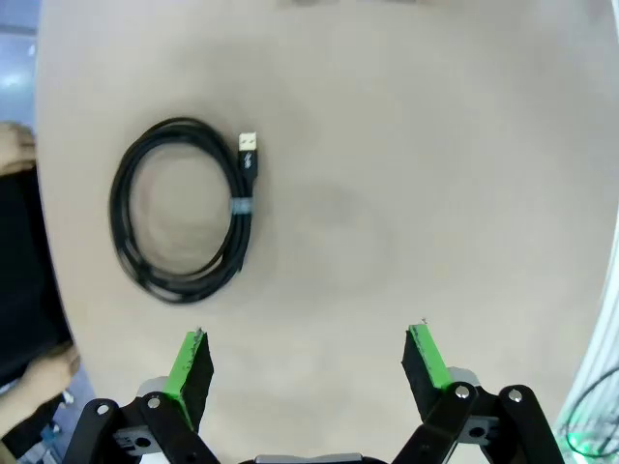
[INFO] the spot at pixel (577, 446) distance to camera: 0.42 m
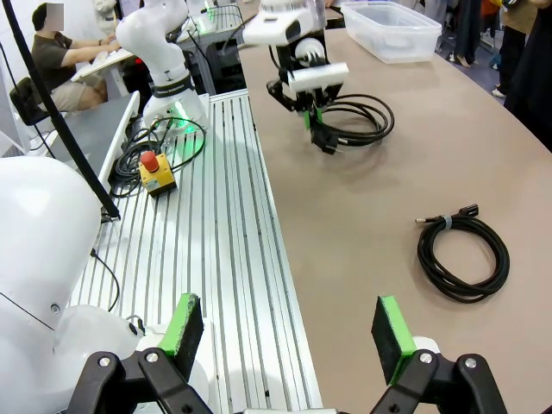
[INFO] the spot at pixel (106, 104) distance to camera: 1.05 m
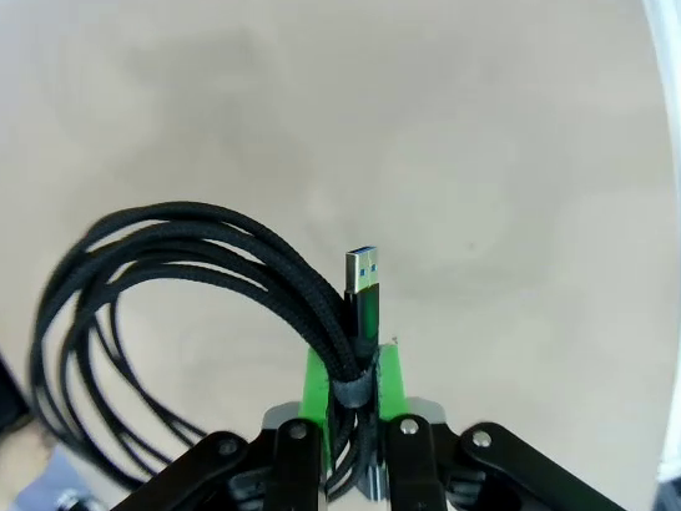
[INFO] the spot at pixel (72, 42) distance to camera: 0.24 m
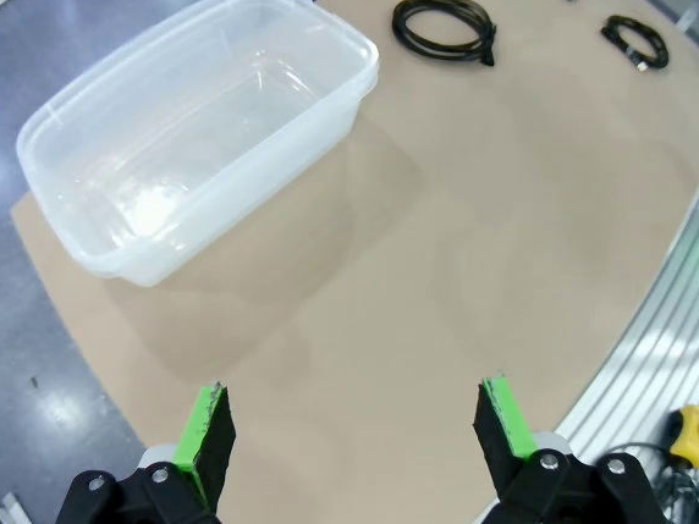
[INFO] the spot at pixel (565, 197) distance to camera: 0.49 m
